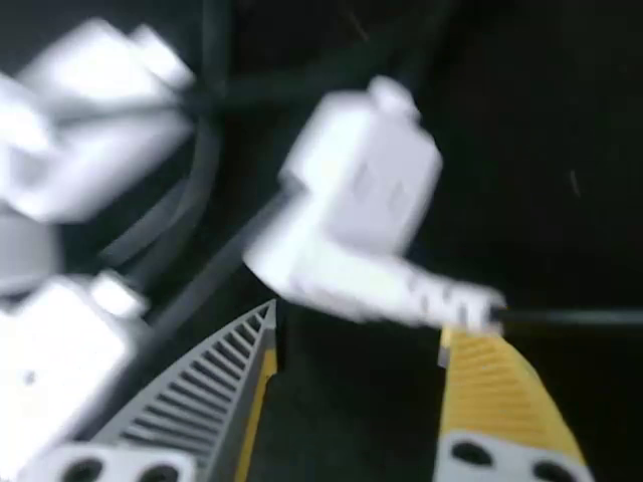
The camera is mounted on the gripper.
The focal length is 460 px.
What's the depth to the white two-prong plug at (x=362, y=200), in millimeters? 115mm
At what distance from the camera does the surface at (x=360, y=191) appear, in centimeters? 11cm
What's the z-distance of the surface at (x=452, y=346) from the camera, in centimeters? 11cm
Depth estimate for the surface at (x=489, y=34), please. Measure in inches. 5in
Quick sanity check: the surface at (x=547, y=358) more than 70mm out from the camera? yes
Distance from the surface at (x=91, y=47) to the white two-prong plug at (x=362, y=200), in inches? 3in
